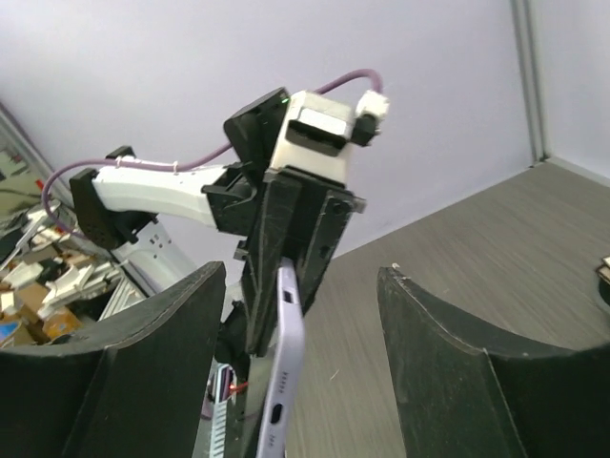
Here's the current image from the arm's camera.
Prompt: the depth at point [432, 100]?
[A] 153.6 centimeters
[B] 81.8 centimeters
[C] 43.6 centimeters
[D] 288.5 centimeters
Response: B

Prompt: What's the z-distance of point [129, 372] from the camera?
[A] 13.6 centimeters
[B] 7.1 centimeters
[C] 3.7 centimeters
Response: B

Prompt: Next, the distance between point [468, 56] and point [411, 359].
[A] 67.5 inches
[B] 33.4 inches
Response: B

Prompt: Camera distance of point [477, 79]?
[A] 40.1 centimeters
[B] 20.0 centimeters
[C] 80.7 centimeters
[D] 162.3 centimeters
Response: C

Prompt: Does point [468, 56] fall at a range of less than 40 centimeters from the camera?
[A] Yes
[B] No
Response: B

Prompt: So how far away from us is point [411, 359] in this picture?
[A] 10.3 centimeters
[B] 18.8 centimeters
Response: A

